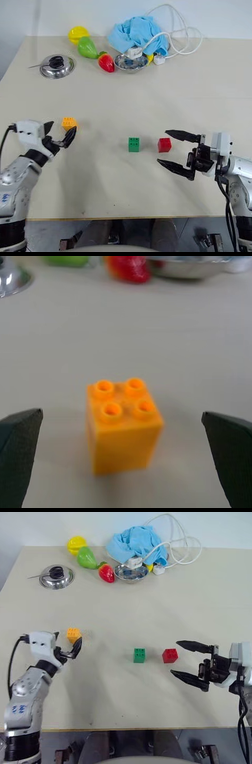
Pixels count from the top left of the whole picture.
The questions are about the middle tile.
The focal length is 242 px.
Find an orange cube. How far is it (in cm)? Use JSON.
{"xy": [125, 424], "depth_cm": 11.3}
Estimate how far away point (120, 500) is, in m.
0.120
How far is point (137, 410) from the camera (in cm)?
11.6
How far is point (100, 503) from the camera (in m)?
0.117
